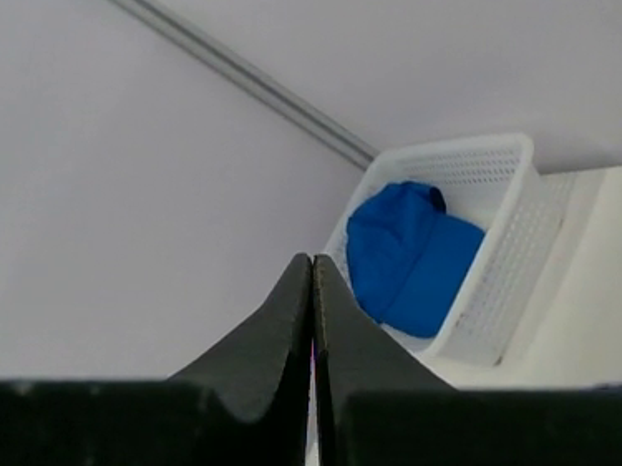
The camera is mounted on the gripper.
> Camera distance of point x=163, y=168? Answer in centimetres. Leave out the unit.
86.7
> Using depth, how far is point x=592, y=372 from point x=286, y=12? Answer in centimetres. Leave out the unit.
48.1
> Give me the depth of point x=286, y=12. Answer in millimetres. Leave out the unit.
712
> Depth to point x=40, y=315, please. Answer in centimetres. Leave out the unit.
80.6
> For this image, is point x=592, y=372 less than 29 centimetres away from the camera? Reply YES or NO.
NO
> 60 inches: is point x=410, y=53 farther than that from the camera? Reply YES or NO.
NO
